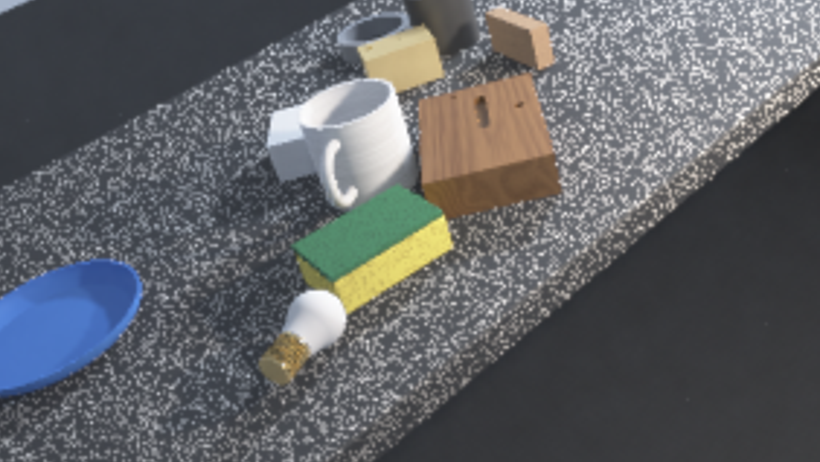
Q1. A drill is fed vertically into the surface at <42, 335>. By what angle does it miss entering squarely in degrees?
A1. 0

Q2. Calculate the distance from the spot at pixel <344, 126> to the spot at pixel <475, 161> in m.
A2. 0.112

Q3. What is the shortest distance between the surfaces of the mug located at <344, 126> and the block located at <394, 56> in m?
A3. 0.134

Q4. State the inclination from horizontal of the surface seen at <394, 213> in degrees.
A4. 0

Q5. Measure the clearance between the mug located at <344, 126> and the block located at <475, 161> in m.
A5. 0.011

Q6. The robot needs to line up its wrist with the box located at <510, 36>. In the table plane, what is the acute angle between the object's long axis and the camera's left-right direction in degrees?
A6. 62

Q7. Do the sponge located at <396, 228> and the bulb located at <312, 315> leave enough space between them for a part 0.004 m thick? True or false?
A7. true

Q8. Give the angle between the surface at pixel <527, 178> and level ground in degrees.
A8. 90

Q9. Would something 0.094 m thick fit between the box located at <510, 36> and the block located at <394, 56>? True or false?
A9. false

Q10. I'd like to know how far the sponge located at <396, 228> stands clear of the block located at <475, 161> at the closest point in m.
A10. 0.010

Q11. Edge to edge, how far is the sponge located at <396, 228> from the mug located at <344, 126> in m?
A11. 0.027

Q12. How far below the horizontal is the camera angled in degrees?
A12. 33

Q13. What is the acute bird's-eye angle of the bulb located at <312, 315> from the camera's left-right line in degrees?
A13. 61

